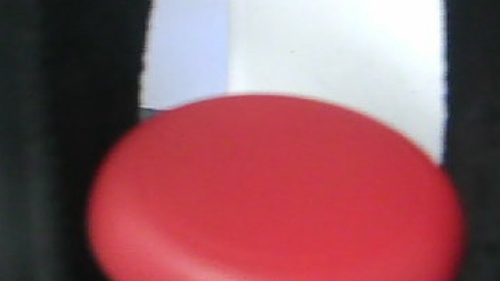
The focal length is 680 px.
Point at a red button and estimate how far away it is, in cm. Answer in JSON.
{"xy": [273, 223], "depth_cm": 6.9}
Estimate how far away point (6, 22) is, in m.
0.061
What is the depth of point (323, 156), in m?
0.076
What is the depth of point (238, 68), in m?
0.442
